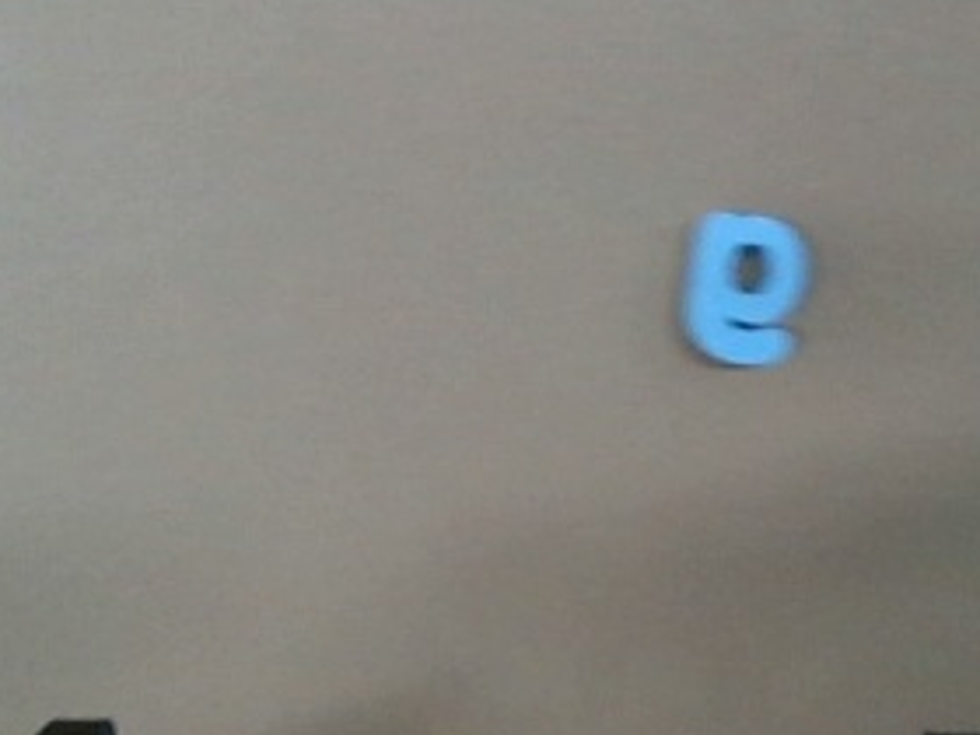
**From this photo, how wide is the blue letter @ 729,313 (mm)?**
27 mm

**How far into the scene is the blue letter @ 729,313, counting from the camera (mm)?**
299 mm

